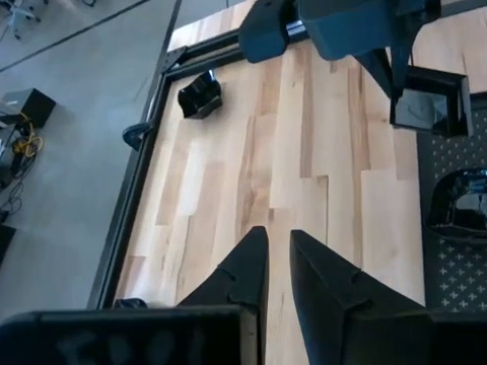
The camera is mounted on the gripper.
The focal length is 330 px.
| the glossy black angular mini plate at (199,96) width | 8.4 centimetres |
